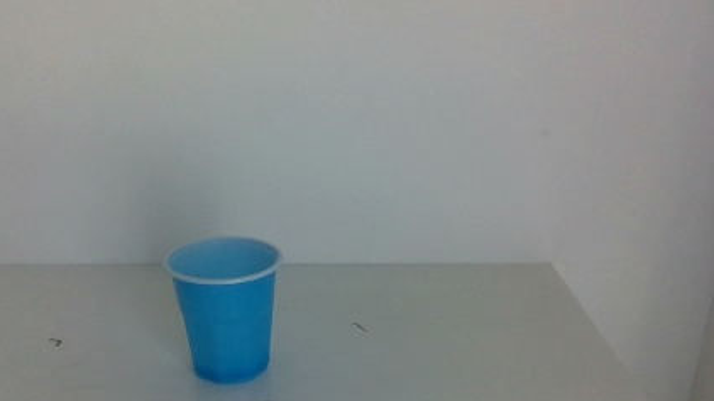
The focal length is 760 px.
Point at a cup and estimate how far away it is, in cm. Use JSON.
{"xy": [229, 318], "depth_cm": 45.9}
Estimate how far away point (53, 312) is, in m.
0.576
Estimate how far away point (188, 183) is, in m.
0.639
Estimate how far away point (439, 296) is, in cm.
60.2
